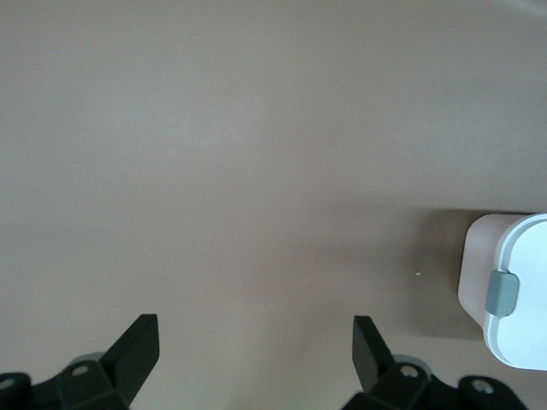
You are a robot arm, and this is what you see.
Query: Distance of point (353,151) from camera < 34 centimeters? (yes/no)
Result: No
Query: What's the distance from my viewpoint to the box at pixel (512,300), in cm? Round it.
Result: 47 centimeters
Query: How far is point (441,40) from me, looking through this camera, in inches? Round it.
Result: 22 inches
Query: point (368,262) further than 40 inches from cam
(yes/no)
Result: No
